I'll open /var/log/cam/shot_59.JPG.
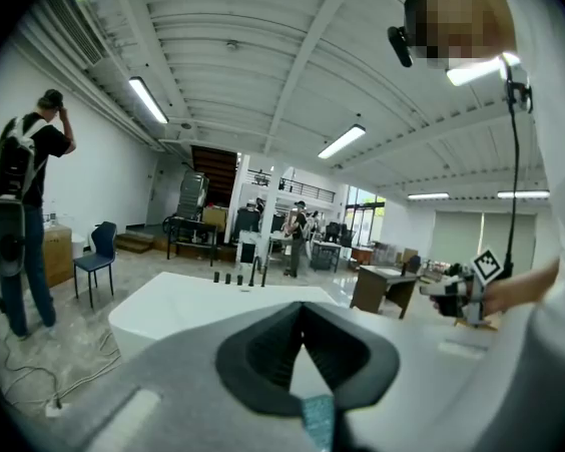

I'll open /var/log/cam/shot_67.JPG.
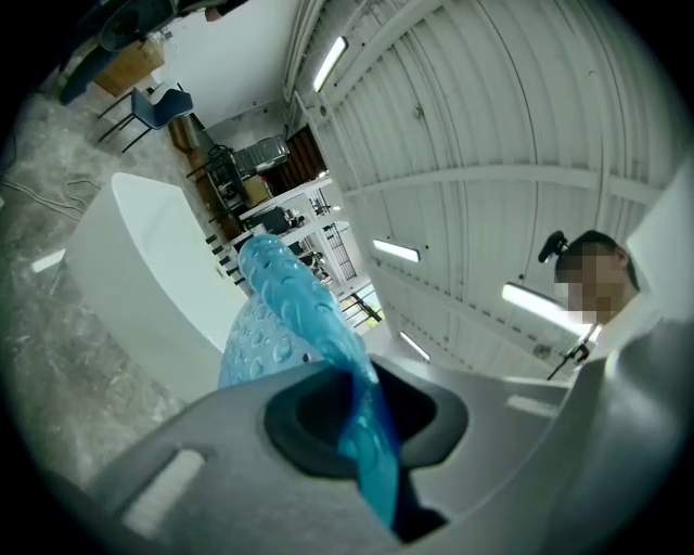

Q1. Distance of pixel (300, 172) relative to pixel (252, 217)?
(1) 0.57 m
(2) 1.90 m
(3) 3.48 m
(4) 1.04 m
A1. 2

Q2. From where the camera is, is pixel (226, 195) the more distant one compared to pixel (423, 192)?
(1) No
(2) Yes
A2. 2

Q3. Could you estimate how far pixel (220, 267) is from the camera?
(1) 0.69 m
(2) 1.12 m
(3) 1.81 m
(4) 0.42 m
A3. 2

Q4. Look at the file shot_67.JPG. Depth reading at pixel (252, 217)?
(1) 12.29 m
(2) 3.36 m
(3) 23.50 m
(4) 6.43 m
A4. 2

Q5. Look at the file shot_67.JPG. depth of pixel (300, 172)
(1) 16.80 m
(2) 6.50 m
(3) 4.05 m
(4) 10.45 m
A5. 3

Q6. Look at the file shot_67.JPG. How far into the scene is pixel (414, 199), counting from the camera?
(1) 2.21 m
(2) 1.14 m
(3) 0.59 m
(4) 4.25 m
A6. 1

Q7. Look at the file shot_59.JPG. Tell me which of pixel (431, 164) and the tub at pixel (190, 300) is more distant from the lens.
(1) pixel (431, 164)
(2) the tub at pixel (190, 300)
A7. 1

